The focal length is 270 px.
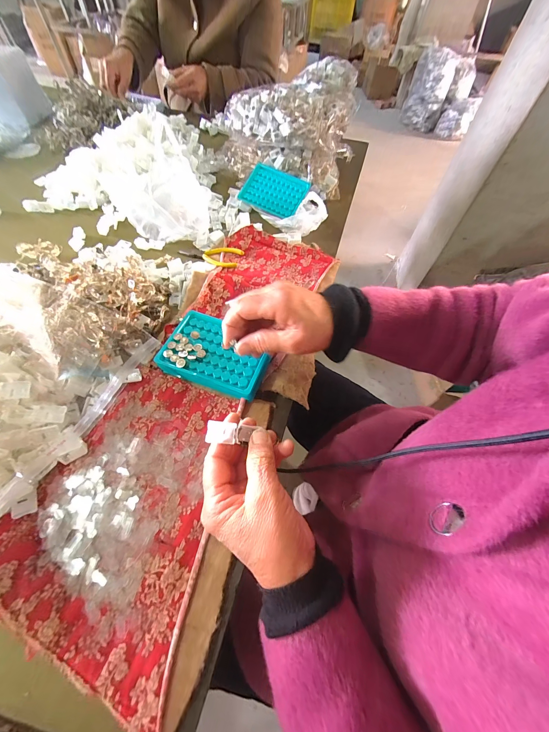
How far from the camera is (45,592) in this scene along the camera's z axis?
0.236 m

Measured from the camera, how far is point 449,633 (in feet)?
0.540

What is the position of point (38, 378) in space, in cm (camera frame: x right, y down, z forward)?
(-28.2, 1.5, 32.2)

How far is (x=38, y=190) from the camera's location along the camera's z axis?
0.604m

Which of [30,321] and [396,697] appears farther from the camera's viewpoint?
[30,321]

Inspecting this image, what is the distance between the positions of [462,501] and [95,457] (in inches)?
14.41

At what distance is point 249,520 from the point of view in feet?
0.660

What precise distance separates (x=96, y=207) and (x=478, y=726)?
835mm

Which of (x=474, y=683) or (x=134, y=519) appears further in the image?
(x=134, y=519)

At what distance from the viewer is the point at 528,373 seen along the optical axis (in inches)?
8.80

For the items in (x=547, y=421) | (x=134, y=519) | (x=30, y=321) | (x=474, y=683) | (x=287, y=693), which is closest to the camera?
(x=474, y=683)

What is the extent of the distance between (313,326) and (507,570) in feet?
0.720

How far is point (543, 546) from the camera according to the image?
6.50 inches

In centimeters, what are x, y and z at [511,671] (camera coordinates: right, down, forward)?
(12.3, 15.9, 13.9)

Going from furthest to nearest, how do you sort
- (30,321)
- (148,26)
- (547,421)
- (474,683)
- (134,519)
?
1. (148,26)
2. (30,321)
3. (134,519)
4. (547,421)
5. (474,683)

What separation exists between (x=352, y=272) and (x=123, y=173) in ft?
3.655

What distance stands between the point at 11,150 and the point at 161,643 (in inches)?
43.23

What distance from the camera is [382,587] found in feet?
0.732

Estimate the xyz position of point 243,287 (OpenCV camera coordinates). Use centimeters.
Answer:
(-5.1, -13.1, 44.8)

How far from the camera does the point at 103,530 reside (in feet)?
0.873

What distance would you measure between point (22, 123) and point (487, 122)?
1.409 metres

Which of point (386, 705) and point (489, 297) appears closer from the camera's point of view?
point (386, 705)

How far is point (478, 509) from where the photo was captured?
0.206 m
